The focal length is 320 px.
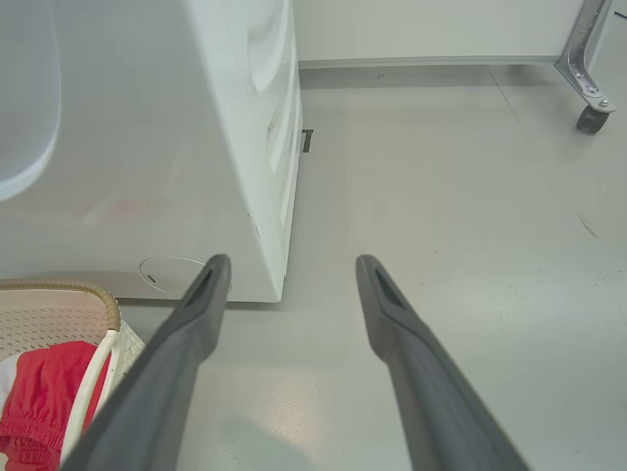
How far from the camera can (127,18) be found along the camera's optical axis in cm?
17.2

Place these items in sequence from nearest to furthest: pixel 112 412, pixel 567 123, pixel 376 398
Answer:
pixel 112 412 < pixel 376 398 < pixel 567 123

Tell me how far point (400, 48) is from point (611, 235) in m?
0.518

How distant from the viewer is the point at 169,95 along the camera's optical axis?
0.204 metres

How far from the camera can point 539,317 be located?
425 millimetres

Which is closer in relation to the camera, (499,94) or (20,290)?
(20,290)

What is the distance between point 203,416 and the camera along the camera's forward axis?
347 mm

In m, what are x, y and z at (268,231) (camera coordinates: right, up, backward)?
(-0.048, 0.006, -0.342)

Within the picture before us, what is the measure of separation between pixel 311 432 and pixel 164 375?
0.332 metres

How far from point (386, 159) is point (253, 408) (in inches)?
19.63

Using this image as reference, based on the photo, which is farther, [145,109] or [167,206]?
[167,206]

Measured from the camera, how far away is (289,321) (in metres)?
0.427

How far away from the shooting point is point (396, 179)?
60.7cm

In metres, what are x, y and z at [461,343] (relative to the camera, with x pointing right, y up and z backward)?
(0.182, -0.132, -0.404)

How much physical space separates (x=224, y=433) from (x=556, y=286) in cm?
46.7

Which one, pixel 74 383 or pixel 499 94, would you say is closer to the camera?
pixel 74 383

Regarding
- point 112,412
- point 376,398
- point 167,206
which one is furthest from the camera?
point 376,398

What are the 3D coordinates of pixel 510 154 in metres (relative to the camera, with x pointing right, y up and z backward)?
(0.364, 0.149, -0.638)

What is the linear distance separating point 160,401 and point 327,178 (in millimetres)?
576

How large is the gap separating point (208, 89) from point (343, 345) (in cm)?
32.5

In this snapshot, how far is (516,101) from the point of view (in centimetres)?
75.4

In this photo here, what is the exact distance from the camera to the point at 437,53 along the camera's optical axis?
72.2 centimetres

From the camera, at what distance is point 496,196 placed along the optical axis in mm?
570
